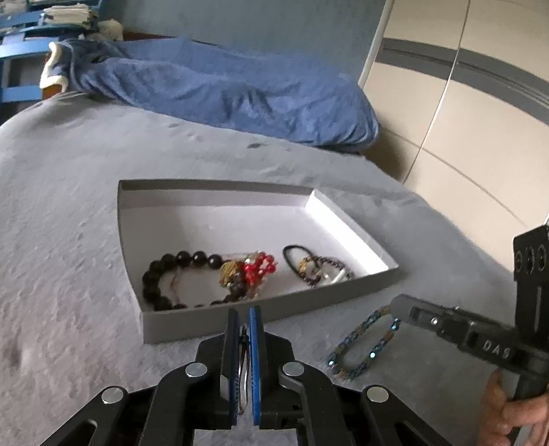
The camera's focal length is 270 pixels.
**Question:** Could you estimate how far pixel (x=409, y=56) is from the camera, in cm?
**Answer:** approximately 151.4 cm

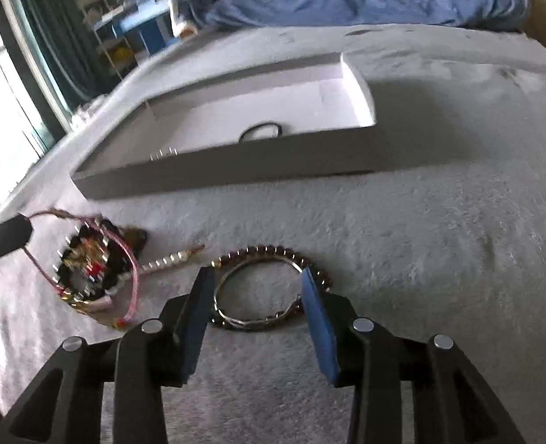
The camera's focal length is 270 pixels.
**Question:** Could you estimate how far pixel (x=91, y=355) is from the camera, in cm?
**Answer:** approximately 6.4 cm

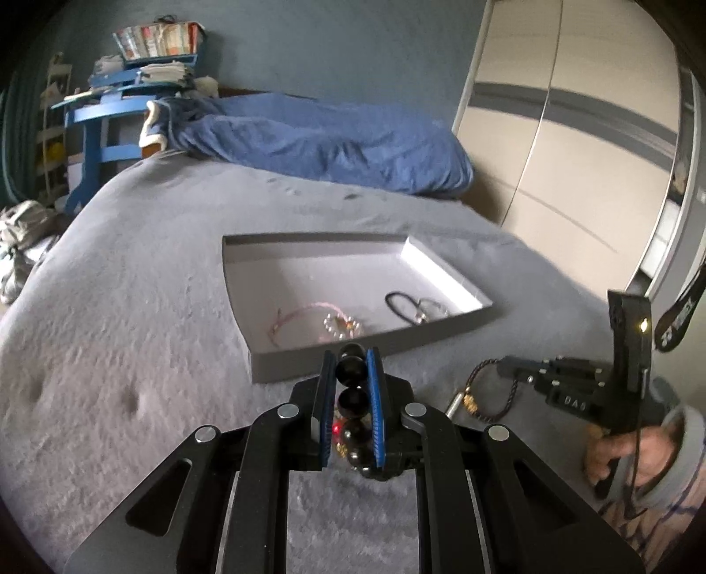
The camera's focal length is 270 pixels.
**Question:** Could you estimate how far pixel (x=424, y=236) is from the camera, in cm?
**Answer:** approximately 59.2 cm

